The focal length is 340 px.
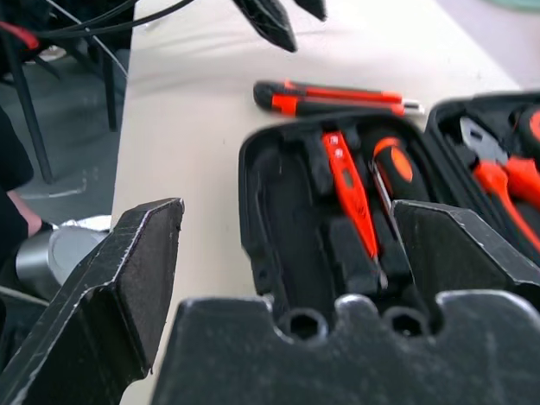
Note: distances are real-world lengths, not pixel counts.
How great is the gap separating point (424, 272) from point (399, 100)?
0.266m

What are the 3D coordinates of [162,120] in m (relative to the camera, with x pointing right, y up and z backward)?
(-0.101, 0.078, -0.323)

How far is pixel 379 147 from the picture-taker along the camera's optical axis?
0.856 feet

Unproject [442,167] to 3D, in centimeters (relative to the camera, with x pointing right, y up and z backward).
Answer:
(12.1, 2.5, -24.0)

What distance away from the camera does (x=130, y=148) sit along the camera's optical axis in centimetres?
30.3

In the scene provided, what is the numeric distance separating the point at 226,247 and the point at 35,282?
257 mm

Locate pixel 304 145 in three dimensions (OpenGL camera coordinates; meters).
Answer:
(0.027, 0.044, -0.265)

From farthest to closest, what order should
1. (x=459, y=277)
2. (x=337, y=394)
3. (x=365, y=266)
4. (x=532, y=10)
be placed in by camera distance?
(x=532, y=10)
(x=365, y=266)
(x=459, y=277)
(x=337, y=394)

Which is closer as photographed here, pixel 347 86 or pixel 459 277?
pixel 459 277

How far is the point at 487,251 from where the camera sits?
0.064 m

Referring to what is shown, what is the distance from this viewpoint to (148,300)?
0.070 m

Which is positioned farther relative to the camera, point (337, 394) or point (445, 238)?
point (445, 238)

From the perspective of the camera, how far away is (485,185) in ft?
0.763

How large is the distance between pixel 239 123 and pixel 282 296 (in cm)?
17.8

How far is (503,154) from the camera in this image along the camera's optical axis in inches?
9.83

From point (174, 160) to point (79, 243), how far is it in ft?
0.622

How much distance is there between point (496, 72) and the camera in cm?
35.1

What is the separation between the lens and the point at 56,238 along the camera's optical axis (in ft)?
1.287

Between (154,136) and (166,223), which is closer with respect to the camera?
(166,223)

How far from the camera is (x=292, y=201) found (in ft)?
0.823

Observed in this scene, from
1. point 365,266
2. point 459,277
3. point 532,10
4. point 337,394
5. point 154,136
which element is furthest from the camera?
point 532,10

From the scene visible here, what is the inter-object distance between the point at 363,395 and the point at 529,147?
0.286 m

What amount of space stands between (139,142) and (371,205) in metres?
0.207
